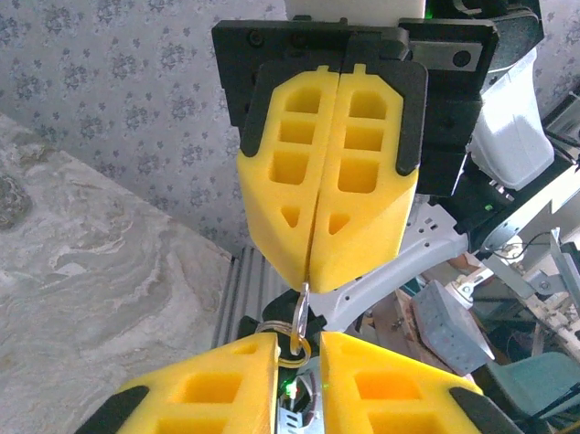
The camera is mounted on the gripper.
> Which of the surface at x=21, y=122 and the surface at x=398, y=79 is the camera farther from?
the surface at x=21, y=122
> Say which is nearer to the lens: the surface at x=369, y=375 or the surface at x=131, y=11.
the surface at x=369, y=375
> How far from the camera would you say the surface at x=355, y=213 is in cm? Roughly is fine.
8 cm
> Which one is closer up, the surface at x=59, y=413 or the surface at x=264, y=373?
the surface at x=264, y=373
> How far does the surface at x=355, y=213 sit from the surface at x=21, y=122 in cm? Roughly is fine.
75 cm
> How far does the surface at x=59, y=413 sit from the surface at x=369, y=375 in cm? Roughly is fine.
36 cm
